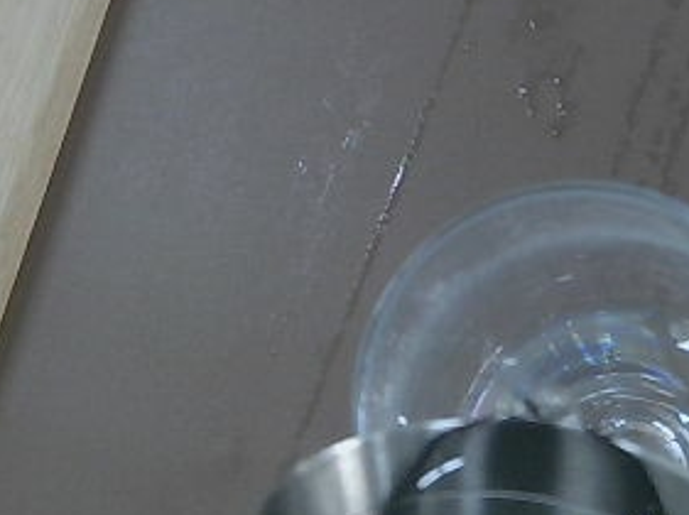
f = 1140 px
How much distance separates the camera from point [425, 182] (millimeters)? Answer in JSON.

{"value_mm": 381}

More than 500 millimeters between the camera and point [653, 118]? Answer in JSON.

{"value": false}

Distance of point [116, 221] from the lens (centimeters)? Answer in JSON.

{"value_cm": 41.1}

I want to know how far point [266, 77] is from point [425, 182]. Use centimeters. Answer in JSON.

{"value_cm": 7.3}

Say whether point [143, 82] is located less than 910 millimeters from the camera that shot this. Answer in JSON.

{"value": true}

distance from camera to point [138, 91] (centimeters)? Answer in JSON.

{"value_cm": 42.4}

